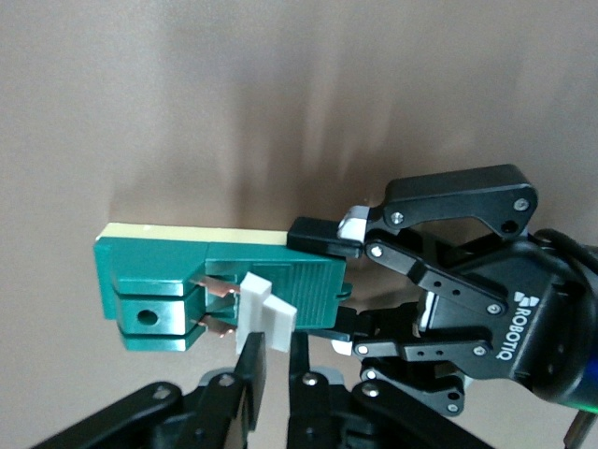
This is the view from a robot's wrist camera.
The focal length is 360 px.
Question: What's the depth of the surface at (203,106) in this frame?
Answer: Around 165 millimetres

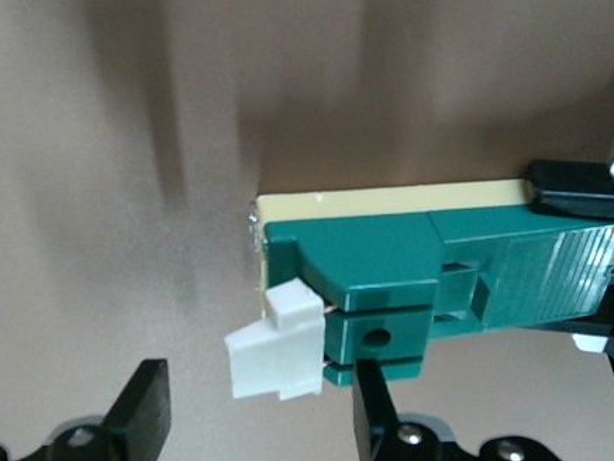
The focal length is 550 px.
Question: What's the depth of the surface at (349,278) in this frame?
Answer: Around 151 millimetres

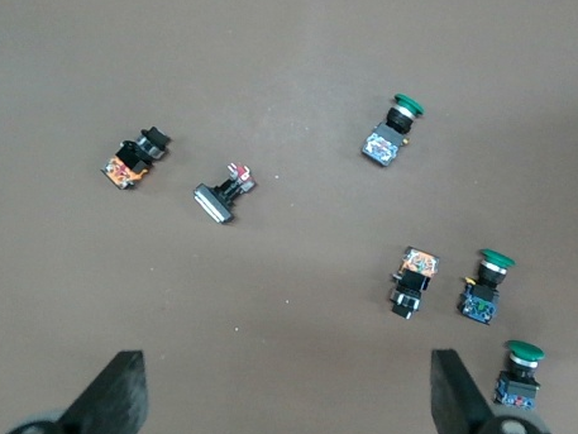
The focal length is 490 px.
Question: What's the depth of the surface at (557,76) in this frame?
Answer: Around 539 millimetres

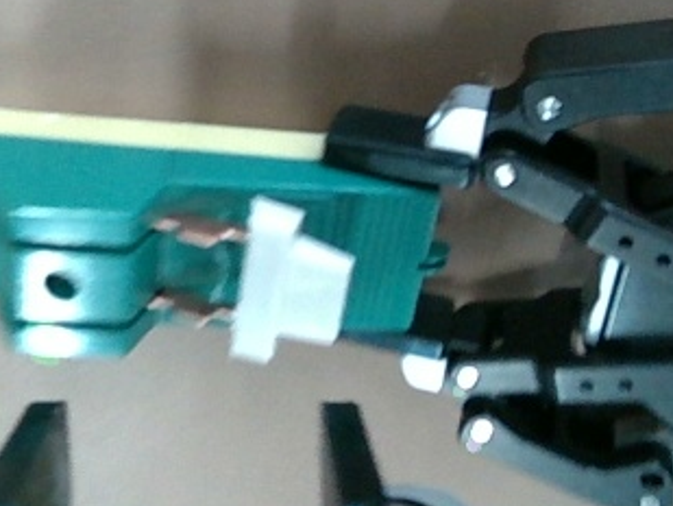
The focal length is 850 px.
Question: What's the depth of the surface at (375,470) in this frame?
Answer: Around 139 millimetres

